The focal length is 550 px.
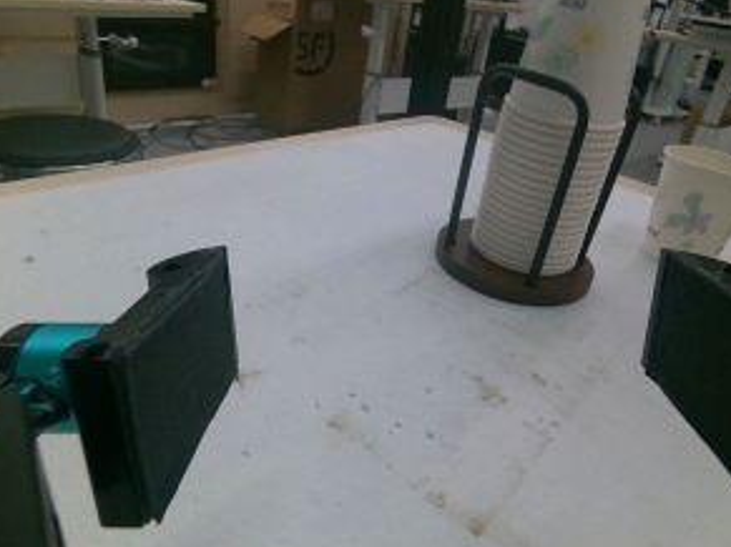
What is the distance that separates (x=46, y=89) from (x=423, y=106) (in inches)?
50.48

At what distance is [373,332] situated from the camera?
0.943 ft

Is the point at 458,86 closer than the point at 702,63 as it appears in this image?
Yes

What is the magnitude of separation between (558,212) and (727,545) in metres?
0.177

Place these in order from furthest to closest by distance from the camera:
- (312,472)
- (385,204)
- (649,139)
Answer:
(649,139)
(385,204)
(312,472)

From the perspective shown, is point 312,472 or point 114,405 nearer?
point 114,405

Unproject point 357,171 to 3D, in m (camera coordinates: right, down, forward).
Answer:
(-0.006, -0.094, 0.506)

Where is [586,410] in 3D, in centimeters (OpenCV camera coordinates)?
(10.4, 6.4, 25.2)

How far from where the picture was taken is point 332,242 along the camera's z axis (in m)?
0.374

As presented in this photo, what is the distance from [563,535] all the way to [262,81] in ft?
9.579

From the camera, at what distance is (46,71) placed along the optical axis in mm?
1867

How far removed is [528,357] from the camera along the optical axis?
28.4 cm

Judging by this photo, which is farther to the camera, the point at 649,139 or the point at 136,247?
the point at 649,139

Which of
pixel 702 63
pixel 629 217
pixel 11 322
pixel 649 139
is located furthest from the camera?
pixel 702 63

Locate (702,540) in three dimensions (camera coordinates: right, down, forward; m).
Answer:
(0.125, 0.100, 0.195)

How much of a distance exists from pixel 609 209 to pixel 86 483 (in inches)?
18.52

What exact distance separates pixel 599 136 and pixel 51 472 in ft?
0.975

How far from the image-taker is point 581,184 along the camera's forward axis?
310mm

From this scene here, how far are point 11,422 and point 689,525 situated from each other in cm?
22.8

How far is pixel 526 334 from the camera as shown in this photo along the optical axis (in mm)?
302

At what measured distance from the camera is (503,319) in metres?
0.312

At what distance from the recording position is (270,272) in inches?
12.95

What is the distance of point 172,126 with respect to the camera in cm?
270.5
